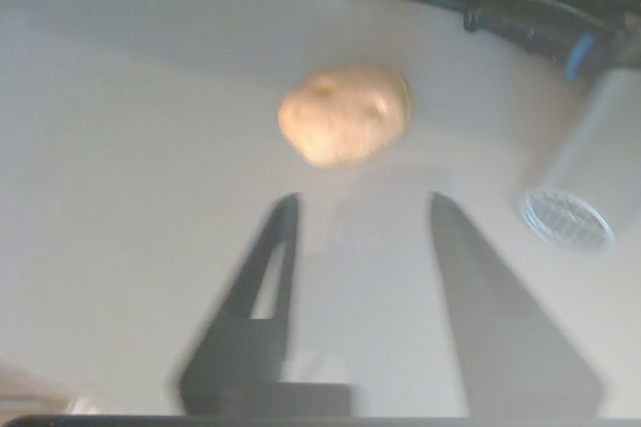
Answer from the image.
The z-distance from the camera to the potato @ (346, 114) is 10 inches.
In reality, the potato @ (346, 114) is 4 inches wide.
